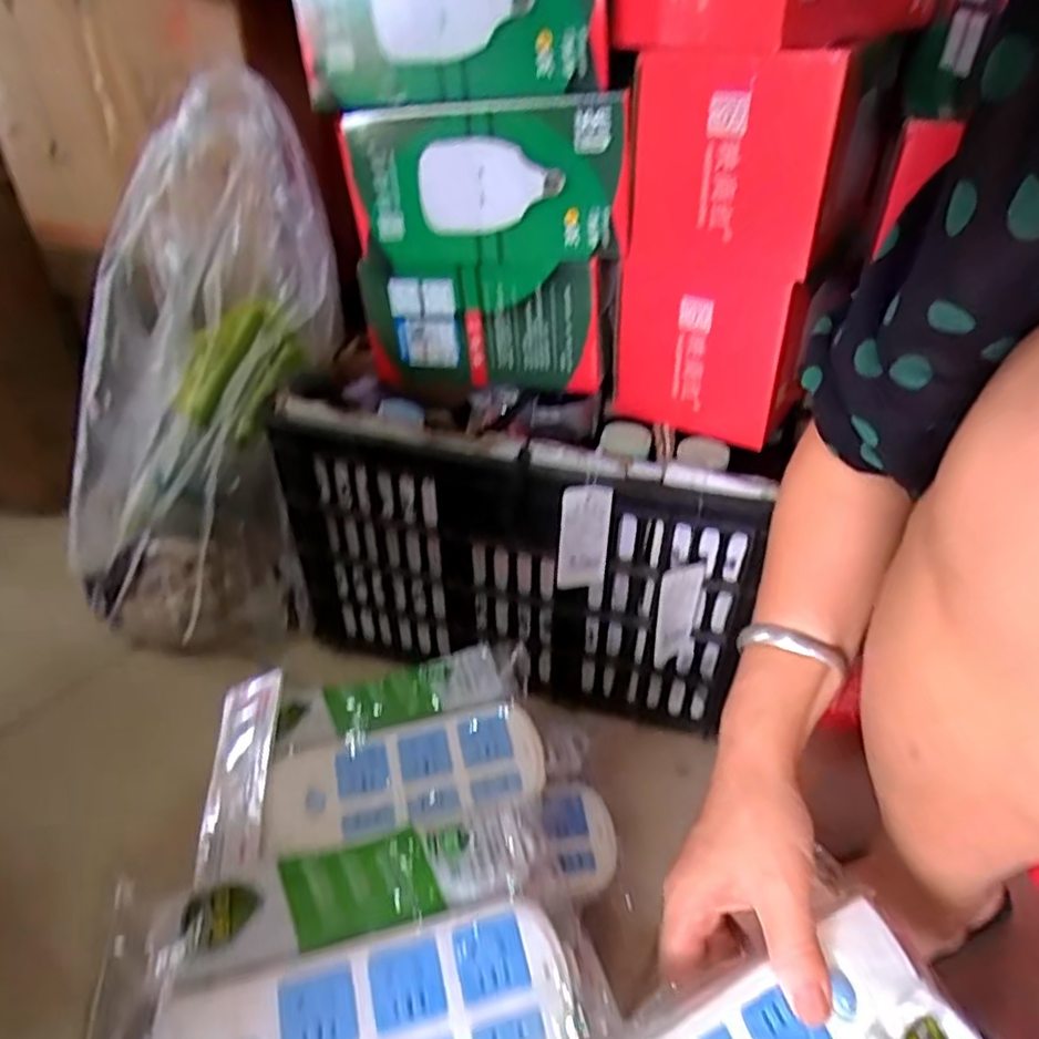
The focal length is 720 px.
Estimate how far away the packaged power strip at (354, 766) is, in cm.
49.4
